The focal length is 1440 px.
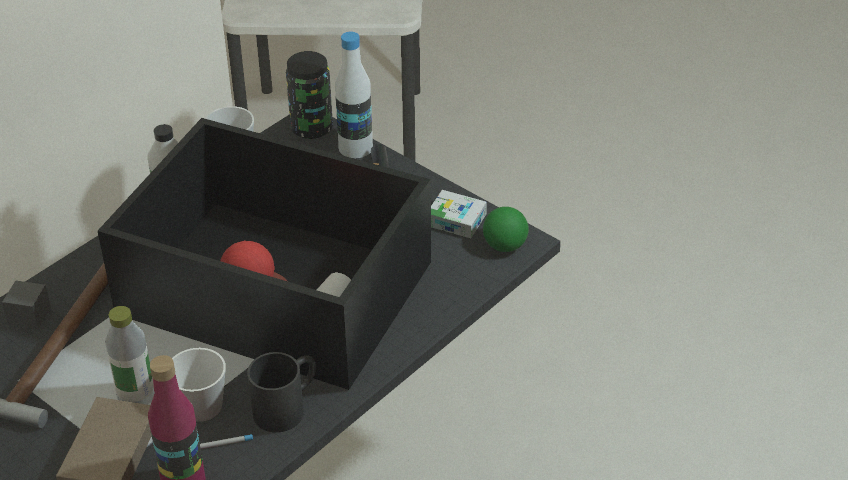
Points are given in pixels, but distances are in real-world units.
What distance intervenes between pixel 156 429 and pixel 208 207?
601 millimetres

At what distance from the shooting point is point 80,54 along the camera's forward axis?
2467 millimetres

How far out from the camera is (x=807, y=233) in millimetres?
3275

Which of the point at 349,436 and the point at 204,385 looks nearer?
the point at 204,385

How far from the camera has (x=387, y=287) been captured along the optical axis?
2133 mm

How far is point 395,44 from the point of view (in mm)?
3864

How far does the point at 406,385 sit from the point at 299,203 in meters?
0.73

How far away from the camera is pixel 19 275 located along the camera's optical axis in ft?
8.49

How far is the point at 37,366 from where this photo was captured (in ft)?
6.90

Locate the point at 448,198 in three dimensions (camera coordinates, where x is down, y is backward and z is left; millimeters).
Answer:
(-68, -2373, -40)

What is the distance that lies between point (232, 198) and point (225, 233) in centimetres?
6.5

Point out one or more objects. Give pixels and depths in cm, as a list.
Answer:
- box [457, 213]: 234.4 cm
- pen [226, 441]: 201.7 cm

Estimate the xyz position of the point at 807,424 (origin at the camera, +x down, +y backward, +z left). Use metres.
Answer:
(0.364, -2.847, -0.757)

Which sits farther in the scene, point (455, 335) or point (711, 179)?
point (711, 179)

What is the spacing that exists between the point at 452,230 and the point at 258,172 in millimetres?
327

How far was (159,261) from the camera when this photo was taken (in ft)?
6.85

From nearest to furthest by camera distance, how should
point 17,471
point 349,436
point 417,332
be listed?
point 17,471, point 417,332, point 349,436

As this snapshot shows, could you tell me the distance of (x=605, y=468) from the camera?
2.77 metres
